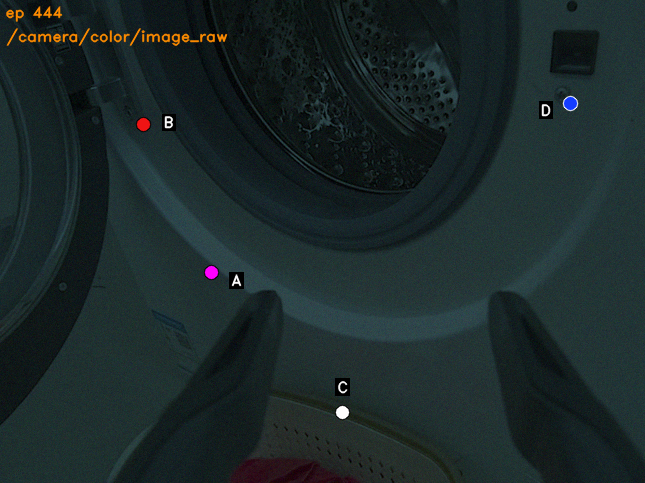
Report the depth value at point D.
10.5 inches
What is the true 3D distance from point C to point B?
12.3 inches
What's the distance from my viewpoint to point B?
19.4 inches
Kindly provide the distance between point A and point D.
13.7 inches
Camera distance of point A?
20.0 inches
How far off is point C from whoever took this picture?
18.5 inches
